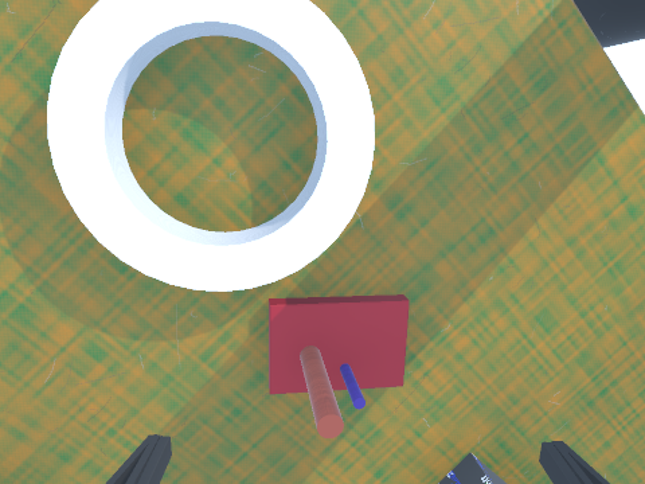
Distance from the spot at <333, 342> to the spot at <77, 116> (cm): 13.1
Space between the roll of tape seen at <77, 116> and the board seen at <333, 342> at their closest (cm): 1.5
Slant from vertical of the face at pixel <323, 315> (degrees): 90
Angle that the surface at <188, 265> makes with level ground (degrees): 0
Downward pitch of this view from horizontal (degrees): 74
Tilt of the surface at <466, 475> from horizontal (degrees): 90
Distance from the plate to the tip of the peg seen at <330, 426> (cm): 5.1
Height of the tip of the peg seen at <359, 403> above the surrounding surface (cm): 2.8
